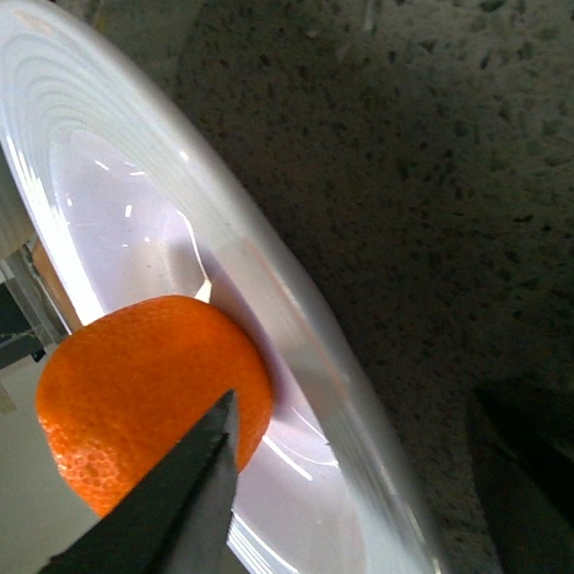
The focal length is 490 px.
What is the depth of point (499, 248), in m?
0.08
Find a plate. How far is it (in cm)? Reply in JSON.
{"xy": [139, 212], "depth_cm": 17.0}
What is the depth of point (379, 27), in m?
0.08
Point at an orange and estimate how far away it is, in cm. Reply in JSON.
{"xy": [134, 378], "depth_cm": 13.6}
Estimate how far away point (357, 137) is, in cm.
9.0
